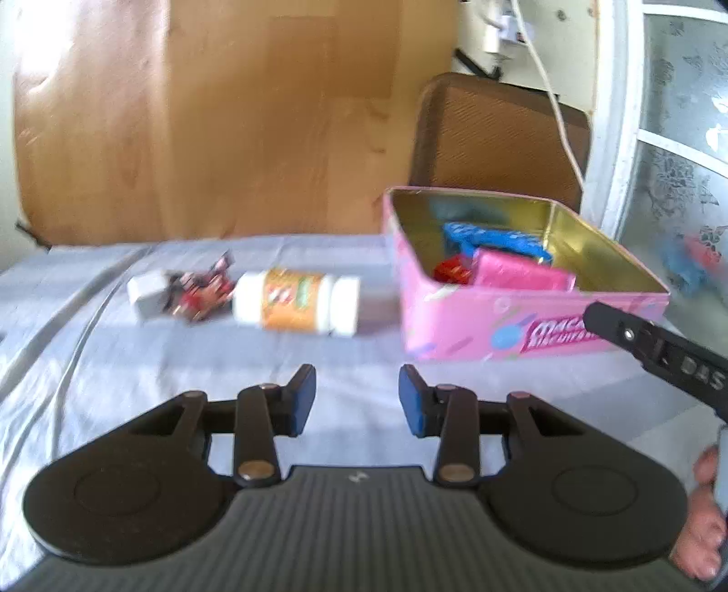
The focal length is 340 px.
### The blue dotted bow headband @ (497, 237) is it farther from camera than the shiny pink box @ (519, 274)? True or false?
True

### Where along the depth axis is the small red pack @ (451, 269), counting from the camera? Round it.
About 36 centimetres

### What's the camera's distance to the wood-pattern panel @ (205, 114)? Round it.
About 39 centimetres

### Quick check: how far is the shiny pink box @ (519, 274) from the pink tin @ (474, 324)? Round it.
About 7 centimetres

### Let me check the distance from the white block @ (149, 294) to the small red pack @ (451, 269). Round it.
About 32 centimetres

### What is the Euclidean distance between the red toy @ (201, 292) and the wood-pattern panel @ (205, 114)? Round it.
About 27 centimetres

